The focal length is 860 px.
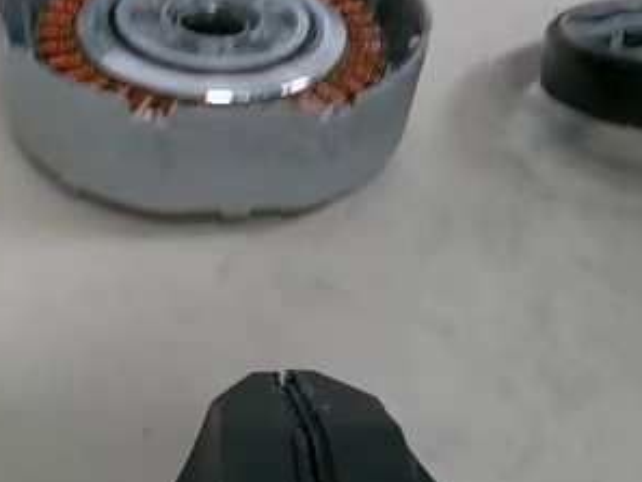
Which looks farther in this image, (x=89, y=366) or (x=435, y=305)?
(x=435, y=305)

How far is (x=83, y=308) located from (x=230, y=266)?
0.030 metres

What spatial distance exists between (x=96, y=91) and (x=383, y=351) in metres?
0.070

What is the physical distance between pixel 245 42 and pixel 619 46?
8.9 cm

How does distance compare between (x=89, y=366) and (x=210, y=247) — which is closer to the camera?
(x=89, y=366)

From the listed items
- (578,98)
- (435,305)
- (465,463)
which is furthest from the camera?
(578,98)

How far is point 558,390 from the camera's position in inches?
6.08

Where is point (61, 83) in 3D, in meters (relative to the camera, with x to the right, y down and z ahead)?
(-0.049, -0.030, 0.158)

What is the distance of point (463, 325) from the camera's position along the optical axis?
0.163 metres

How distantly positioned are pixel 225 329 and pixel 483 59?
0.123 metres

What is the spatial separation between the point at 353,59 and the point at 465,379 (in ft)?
0.249

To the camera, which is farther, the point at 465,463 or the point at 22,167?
the point at 22,167

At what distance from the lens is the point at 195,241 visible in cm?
17.1

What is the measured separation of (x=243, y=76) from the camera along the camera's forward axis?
0.175m

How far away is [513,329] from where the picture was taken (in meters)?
0.164

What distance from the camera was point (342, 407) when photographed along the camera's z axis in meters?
0.084

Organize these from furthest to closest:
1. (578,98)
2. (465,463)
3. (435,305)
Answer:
(578,98), (435,305), (465,463)

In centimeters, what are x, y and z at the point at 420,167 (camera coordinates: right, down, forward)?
(2.2, -1.6, 20.0)

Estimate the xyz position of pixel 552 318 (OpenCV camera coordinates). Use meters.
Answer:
(0.044, 0.015, 0.168)

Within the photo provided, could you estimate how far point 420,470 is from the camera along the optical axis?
77mm

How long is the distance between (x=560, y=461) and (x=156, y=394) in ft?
0.222

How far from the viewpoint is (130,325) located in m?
0.151

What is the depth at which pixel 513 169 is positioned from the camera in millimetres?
204
